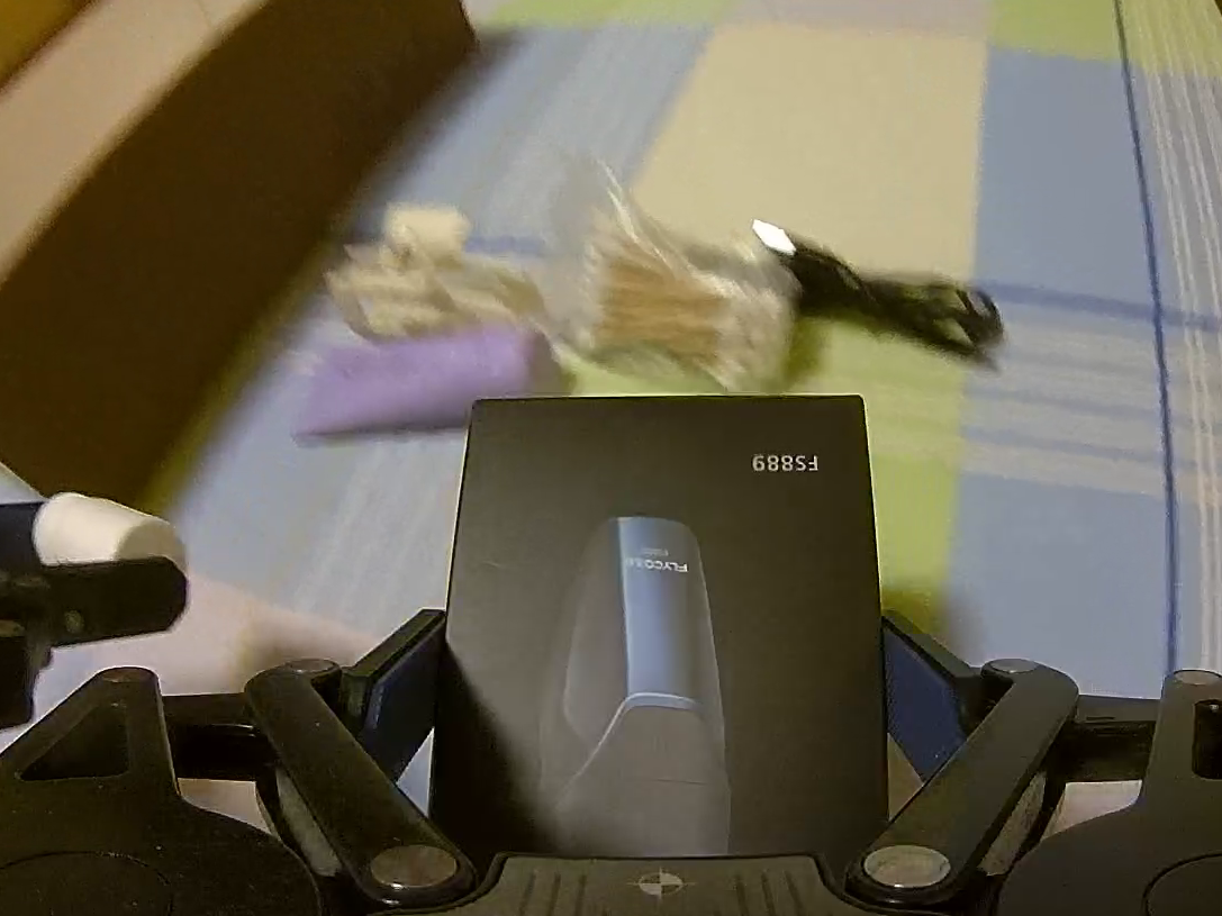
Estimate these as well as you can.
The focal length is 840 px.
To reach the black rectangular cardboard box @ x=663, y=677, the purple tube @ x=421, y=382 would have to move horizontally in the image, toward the right.
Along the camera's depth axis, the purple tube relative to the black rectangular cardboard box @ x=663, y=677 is farther.
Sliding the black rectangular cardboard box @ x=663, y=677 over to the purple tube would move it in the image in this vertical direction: up.
